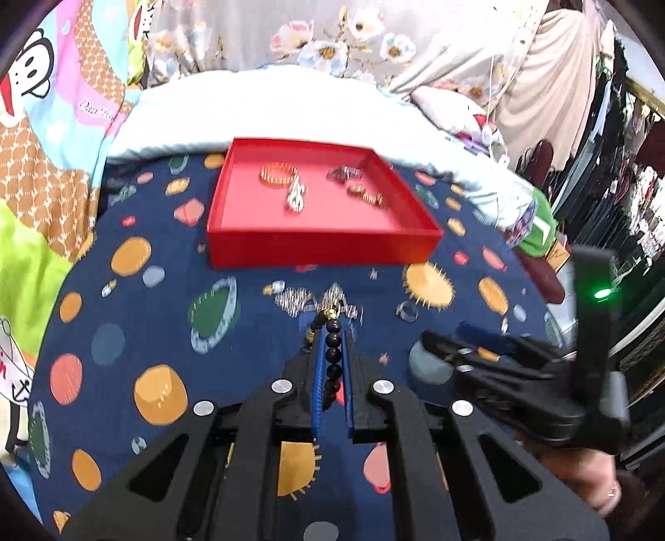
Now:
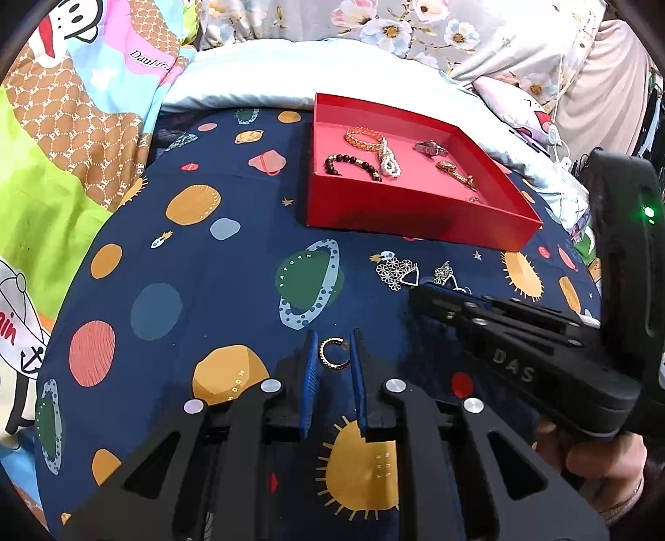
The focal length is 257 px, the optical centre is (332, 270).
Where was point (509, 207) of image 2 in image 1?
[415, 224]
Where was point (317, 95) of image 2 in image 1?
[234, 140]
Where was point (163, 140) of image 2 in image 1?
[111, 189]
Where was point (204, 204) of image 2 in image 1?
[139, 255]
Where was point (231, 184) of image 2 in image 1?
[159, 236]
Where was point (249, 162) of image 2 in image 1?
[174, 214]
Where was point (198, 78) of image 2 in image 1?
[138, 128]
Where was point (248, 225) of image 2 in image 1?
[170, 273]
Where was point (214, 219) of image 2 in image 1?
[146, 269]
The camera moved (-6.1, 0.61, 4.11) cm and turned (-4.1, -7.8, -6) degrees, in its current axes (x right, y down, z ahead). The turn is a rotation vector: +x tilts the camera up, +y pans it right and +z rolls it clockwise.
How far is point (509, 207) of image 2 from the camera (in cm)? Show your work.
Match in image 1: (415, 224)
Lens distortion: too large to triangulate
Depth by eye: about 25.0 cm
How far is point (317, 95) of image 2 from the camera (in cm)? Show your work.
Match in image 1: (234, 140)
Lens distortion: too large to triangulate
Depth by eye: about 29.5 cm
